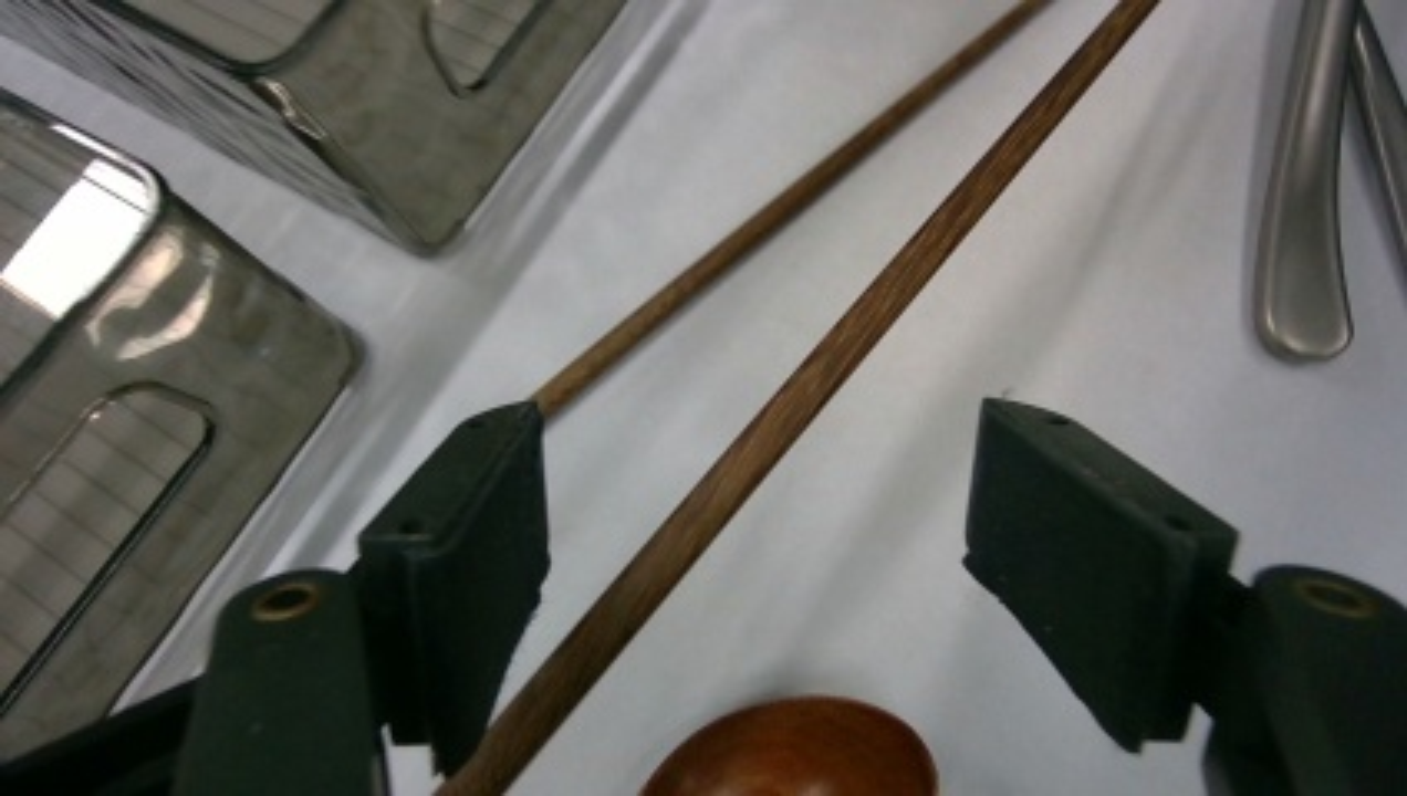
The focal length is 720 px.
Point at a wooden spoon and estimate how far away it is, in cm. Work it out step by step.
Location: (791, 751)
Edge pixels: (681, 746), (924, 746)
Size in the image = 924 - 681 = 243 px
Real size ≈ 5.1 cm
Distance from the camera = focal length × real size / size in the image = 720 × 5.1 / 243 = 15.1 cm
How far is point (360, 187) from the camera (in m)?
0.173
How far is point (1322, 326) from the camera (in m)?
0.175
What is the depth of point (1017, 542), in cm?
8.8
